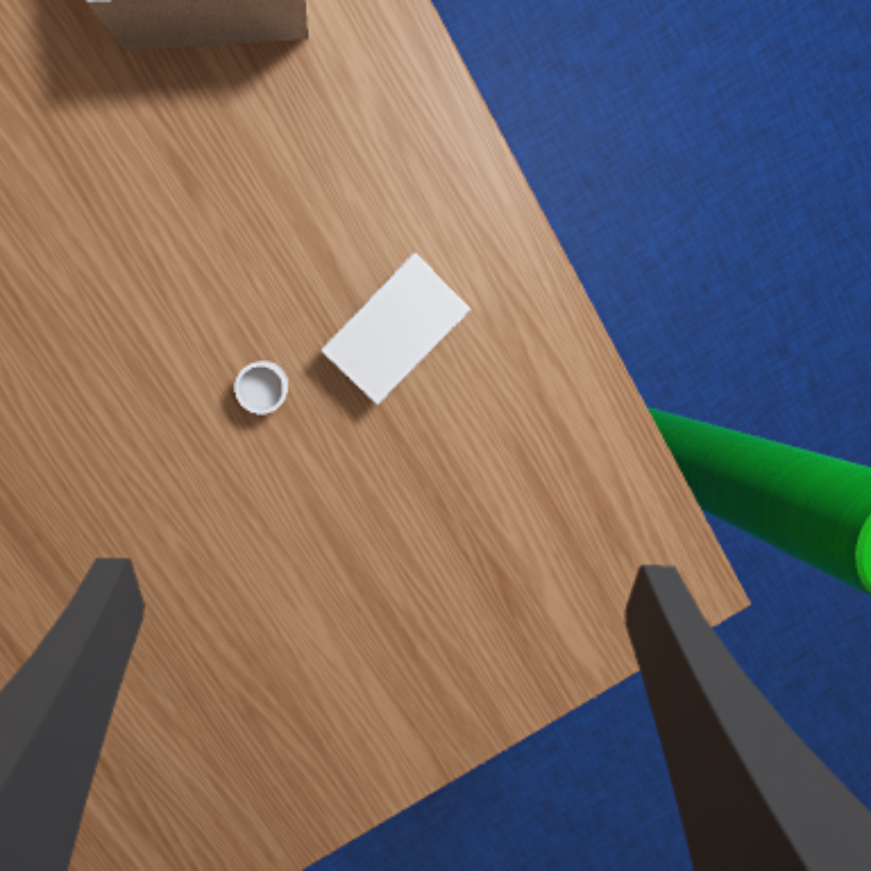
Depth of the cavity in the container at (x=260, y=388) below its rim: 1.4 cm
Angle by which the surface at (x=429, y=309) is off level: 0 degrees
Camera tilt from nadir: 13 degrees
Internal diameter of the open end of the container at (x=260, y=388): 2.7 cm
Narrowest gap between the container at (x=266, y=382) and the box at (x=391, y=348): 2.8 cm
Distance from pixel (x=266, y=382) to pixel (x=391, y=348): 8.4 cm
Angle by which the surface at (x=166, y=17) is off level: 90 degrees
